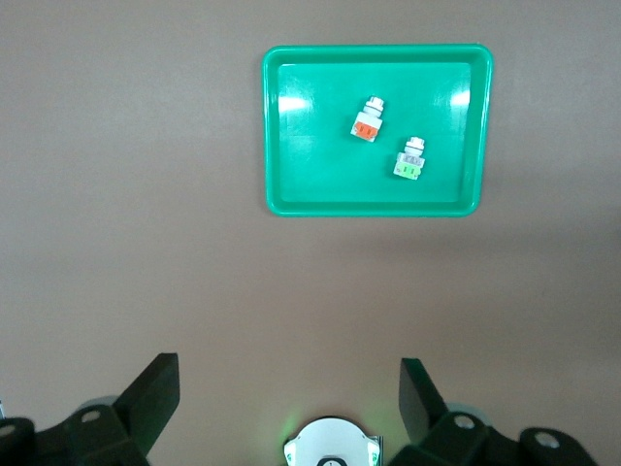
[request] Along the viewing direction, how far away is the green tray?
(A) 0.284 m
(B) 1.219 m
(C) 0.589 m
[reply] C
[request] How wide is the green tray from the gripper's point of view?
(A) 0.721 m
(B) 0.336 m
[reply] B
